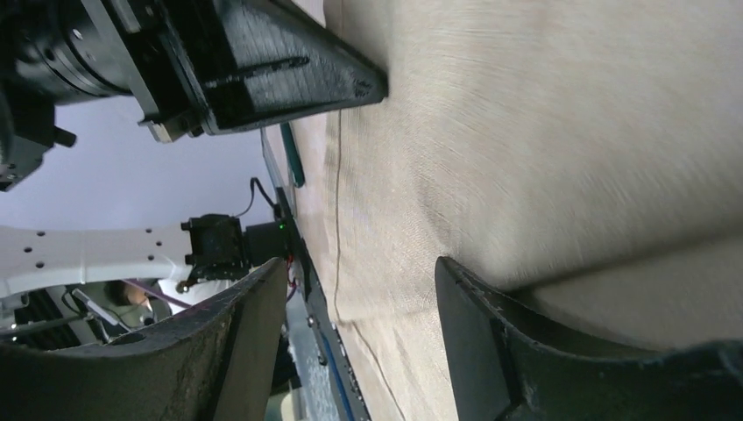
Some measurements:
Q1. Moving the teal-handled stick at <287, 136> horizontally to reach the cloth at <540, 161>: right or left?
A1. right

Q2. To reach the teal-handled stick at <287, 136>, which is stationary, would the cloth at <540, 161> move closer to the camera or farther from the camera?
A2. farther

